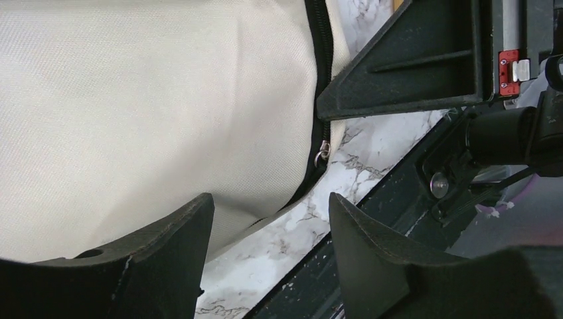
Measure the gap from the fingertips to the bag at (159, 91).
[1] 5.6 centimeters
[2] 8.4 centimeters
2
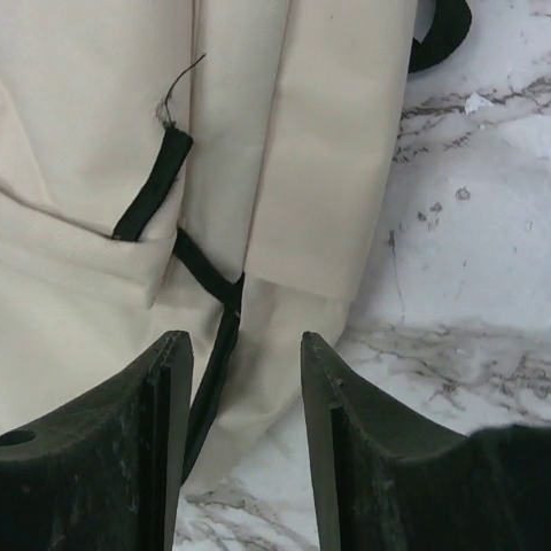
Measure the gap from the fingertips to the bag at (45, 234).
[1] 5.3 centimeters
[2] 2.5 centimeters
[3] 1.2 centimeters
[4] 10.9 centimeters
4
